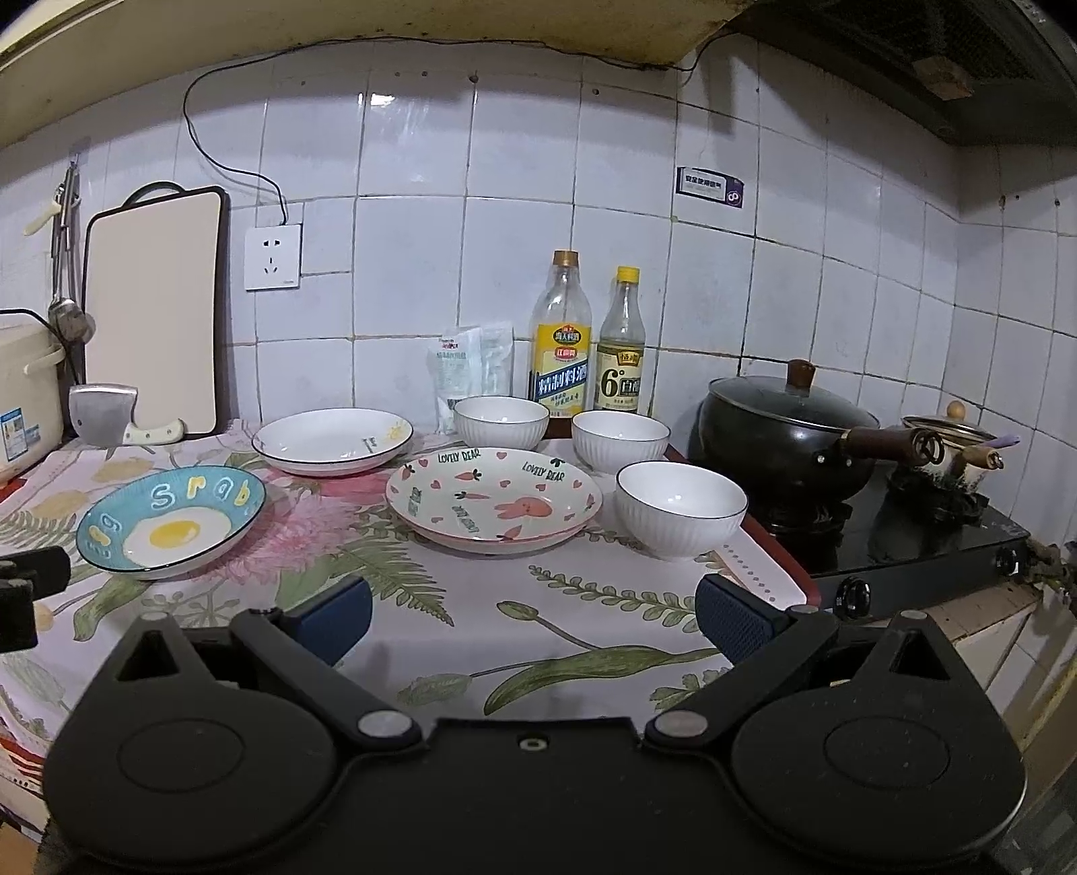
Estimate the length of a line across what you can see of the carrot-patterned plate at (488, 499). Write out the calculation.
True span ≈ 20.0 cm
Opposite edges: (388, 501), (601, 501)
Span in pixels = 601 − 388 = 213 px
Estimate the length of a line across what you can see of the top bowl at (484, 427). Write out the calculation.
True span ≈ 11.1 cm
Opposite edges: (454, 420), (546, 424)
Span in pixels = √((546 − 454)² + (424 − 420)²) = 92 px
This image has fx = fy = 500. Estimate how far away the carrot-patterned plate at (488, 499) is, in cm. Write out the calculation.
Depth = focal length × true span ÷ span in pixels = 500 × 20.0 ÷ 213 = 46.9 cm
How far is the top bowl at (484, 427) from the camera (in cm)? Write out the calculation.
Depth = focal length × true span ÷ span in pixels = 500 × 11.1 ÷ 92 = 60.3 cm
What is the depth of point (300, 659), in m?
0.07
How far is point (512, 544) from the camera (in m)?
0.40
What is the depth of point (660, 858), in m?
0.04
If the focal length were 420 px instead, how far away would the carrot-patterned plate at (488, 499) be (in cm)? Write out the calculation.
Depth = focal length × true span ÷ span in pixels = 420 × 20.0 ÷ 213 = 39.4 cm
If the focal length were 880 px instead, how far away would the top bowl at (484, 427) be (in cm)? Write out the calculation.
Depth = focal length × true span ÷ span in pixels = 880 × 11.1 ÷ 92 = 106.2 cm
